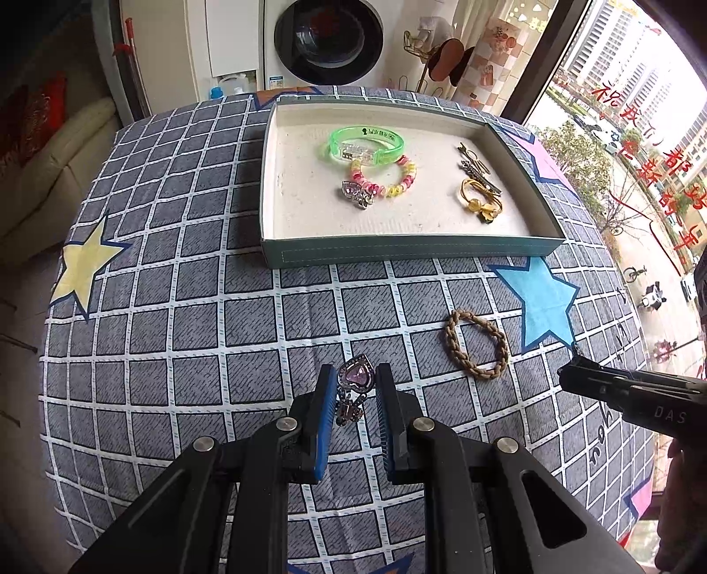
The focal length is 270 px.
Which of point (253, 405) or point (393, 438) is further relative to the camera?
point (253, 405)

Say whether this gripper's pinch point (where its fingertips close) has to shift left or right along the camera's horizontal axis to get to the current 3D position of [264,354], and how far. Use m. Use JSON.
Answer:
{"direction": "left", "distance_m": 0.060}

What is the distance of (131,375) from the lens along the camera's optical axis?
0.15m

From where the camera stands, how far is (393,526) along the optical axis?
13.4 centimetres

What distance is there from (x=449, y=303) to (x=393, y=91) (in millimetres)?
363

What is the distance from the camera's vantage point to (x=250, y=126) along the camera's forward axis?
0.874 feet

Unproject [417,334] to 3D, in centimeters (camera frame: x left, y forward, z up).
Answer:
(-4.4, 19.0, -2.3)

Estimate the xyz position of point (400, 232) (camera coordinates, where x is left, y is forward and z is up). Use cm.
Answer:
(-3.7, 22.1, 5.9)

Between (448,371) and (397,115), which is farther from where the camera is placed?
(397,115)

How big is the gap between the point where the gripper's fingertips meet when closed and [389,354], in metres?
0.06

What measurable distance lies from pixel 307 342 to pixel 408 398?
10.0 cm

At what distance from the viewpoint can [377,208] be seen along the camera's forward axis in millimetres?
227

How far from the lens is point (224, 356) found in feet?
0.54

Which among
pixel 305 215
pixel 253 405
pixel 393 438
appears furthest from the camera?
pixel 305 215

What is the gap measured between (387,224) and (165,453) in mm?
247

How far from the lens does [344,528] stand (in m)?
0.13

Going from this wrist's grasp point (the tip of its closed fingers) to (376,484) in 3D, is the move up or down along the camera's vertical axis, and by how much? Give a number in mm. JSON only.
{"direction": "down", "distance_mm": 82}

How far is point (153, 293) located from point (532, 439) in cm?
32.7

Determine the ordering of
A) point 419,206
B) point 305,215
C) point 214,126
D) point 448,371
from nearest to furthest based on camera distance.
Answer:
point 448,371, point 305,215, point 419,206, point 214,126

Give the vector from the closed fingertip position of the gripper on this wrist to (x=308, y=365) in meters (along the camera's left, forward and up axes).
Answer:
(0.031, 0.041, -0.006)

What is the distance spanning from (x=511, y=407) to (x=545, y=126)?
1.95m

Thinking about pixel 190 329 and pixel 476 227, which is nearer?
pixel 190 329

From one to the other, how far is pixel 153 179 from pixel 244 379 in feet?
0.81

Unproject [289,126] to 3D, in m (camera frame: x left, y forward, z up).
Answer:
(0.079, 0.269, 0.209)

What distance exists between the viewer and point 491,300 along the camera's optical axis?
0.21 metres

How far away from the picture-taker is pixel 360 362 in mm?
127

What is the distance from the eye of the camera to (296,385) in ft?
0.54
